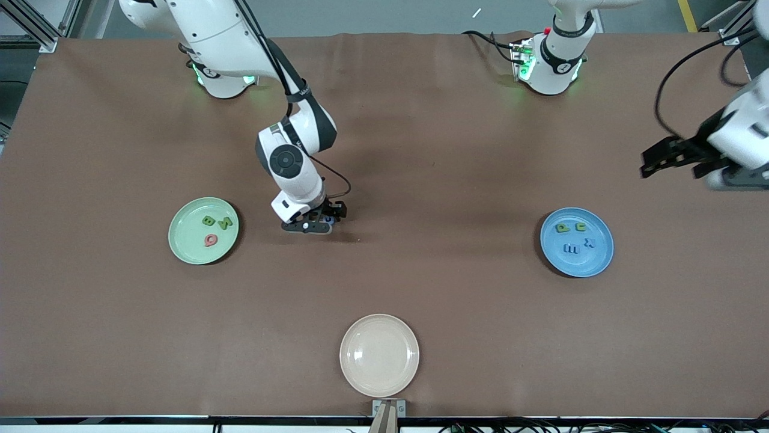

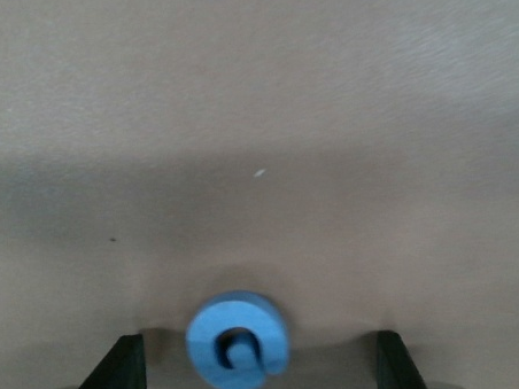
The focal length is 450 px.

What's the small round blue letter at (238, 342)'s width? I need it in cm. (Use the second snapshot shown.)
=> 3.3 cm.
